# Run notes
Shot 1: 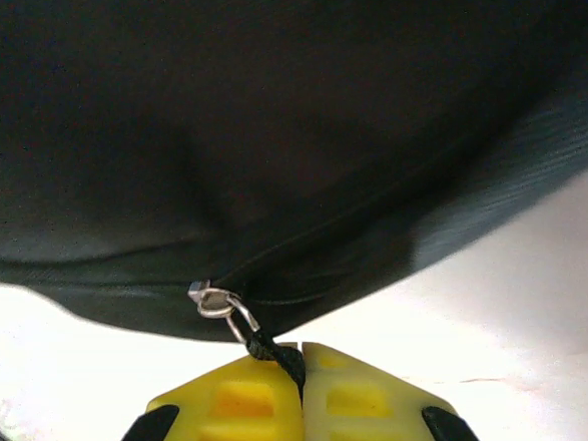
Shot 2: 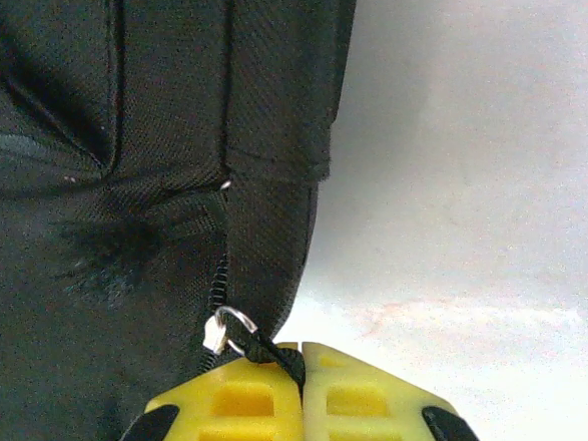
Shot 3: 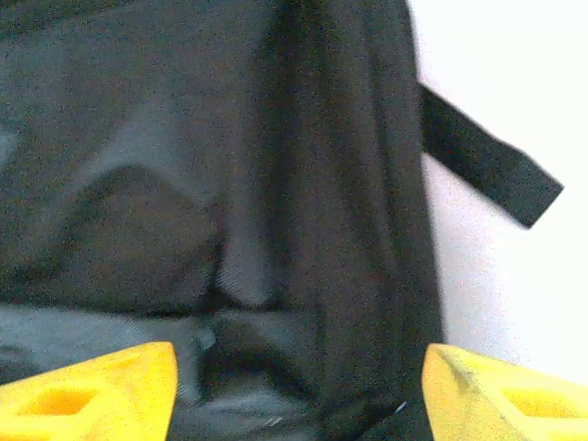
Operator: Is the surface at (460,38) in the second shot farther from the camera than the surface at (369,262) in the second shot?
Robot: No.
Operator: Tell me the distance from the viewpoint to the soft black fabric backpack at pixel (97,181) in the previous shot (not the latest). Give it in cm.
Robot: Close to 13.7 cm.
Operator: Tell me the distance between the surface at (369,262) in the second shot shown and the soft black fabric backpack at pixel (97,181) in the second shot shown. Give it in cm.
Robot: I get 10.1 cm.
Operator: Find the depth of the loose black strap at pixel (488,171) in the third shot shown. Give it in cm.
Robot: The camera is 19.0 cm from the loose black strap at pixel (488,171) in the third shot shown.
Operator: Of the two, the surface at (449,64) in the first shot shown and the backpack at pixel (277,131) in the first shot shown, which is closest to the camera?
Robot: It's the surface at (449,64) in the first shot shown.
